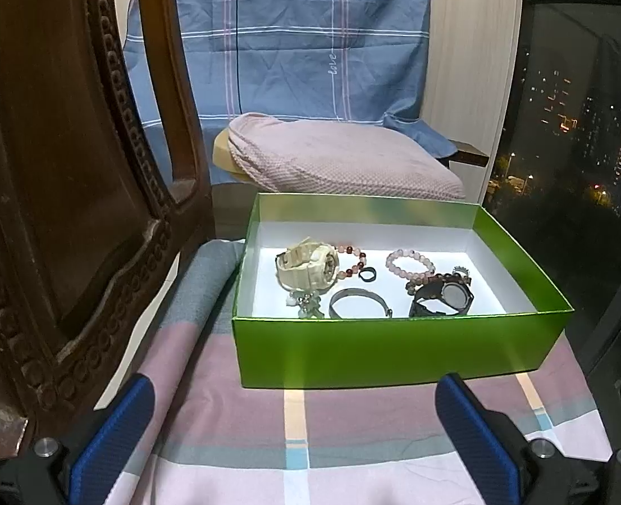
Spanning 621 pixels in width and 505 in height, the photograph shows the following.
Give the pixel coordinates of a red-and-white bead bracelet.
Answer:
(352, 260)

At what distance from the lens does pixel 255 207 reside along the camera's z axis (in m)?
0.347

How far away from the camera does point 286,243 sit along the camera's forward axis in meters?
0.405

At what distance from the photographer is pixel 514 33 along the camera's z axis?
34.82 inches

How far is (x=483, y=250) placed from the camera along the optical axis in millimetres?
381

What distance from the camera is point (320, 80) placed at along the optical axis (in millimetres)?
957

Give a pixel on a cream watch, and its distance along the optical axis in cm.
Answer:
(307,269), 32.8 cm

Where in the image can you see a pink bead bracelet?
[409, 263]

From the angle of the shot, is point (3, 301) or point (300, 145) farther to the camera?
point (300, 145)

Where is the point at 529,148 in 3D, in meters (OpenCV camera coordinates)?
(0.764, -0.376, 0.991)

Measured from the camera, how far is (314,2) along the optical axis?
2.743 ft

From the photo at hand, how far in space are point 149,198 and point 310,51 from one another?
2.908 feet

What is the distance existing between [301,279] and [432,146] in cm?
73.3

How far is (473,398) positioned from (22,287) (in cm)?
18.0

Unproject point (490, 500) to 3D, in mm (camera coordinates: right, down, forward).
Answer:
(47, 61, 61)

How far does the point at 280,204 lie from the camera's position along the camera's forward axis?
0.382 metres

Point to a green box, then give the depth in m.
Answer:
(383, 353), 0.227 m

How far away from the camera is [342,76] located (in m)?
0.960

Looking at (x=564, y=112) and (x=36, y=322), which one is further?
(x=564, y=112)

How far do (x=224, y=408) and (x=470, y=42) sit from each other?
4.059 ft

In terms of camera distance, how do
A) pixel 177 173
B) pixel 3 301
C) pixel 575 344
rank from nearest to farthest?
pixel 3 301 < pixel 177 173 < pixel 575 344

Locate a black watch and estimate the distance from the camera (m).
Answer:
(445,297), 0.332 m

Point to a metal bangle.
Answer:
(358, 303)
